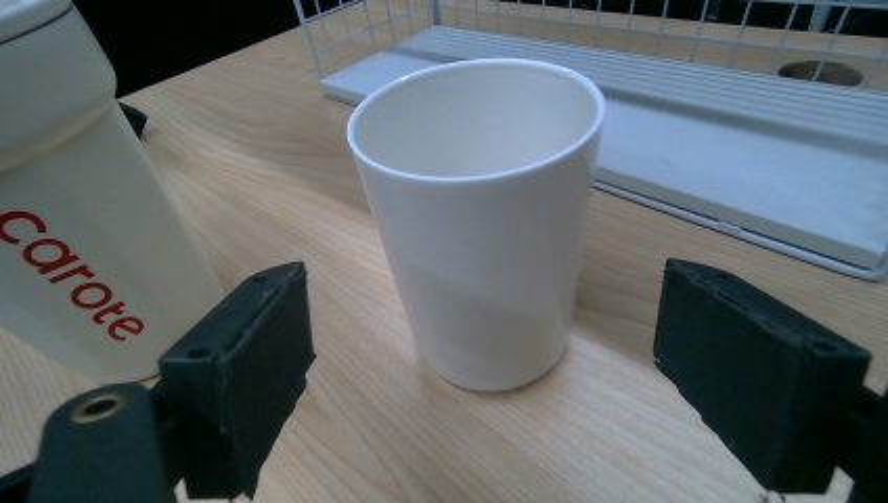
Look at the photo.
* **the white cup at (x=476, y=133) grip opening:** 7 cm
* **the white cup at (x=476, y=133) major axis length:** 12 cm
